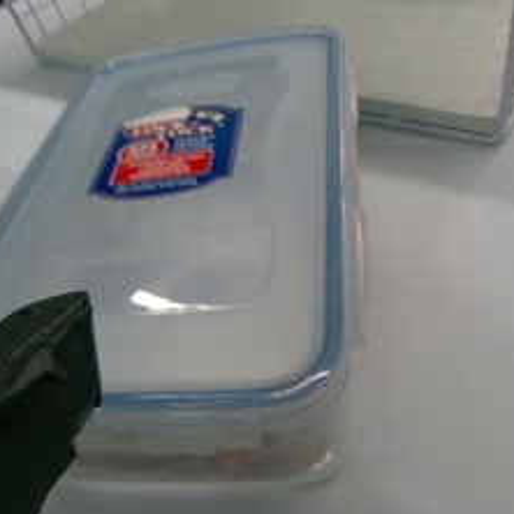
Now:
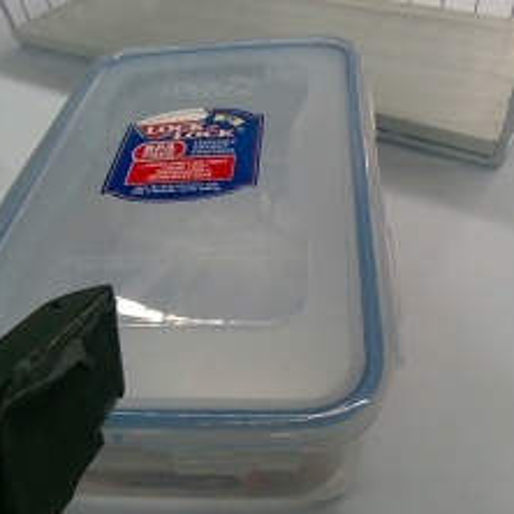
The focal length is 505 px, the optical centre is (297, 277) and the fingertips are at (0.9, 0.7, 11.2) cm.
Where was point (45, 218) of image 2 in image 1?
[38, 221]
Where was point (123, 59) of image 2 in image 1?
[118, 66]
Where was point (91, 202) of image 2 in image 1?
[79, 203]
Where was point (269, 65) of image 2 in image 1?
[254, 60]
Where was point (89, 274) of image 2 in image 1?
[73, 270]
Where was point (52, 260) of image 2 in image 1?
[41, 259]
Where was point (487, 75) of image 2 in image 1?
[488, 51]
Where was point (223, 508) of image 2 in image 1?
[217, 491]
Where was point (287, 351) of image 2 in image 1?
[252, 333]
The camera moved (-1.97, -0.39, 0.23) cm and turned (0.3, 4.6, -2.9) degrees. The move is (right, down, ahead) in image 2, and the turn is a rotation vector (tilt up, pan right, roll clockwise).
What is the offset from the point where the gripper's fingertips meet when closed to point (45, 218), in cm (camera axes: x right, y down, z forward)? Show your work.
Match in image 1: (38, 221)
Lens distortion: small
Corrected for the turn = (38, 221) rotated by (-0.3, -4.6, 2.9) degrees = (-12, 206)
Parallax in x = -12 - 45 = -57 px
Pixels from centre = -12 - 297 = -309 px
Depth = (focal length * move right - pixels from centre * move ahead) / parallax = (505 * (-1.97) - (-309) * 0.23) / (-57) = (-994.85 - (-71.07)) / (-57) = -923.78 / (-57) = 16.2 cm
Right of the camera = (x - centre x) * depth / focal length = (45 - 297) * 16.2 / 505 = -8.1 cm
Down from the camera = (y - centre y) * depth / focal length = (218 - 277) * 16.2 / 505 = -1.9 cm
From the fingertips = (right, down, depth) - fingertips = (-8.1, -1.9, 16.2) - (0.9, 0.7, 11.2) = (-9.0, -2.6, 5.0) cm
If I closed now, would that point be between the fingertips? no
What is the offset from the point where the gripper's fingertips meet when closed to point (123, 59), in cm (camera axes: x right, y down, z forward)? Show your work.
Match in image 1: (118, 66)
Lens distortion: small
Corrected for the turn = (118, 66) rotated by (-0.3, -4.6, 2.9) degrees = (83, 52)
Parallax in x = 83 - 123 = -40 px
Pixels from centre = 83 - 297 = -214 px
Depth = (focal length * move right - pixels from centre * move ahead) / parallax = (505 * (-1.97) - (-214) * 0.23) / (-40) = (-994.85 - (-49.22)) / (-40) = -945.63 / (-40) = 23.6 cm
Right of the camera = (x - centre x) * depth / focal length = (123 - 297) * 23.6 / 505 = -8.1 cm
Down from the camera = (y - centre y) * depth / focal length = (59 - 277) * 23.6 / 505 = -10.2 cm
From the fingertips = (right, down, depth) - fingertips = (-8.1, -10.2, 23.6) - (0.9, 0.7, 11.2) = (-9.0, -10.9, 12.4) cm
If I closed now, would that point be between the fingertips? no
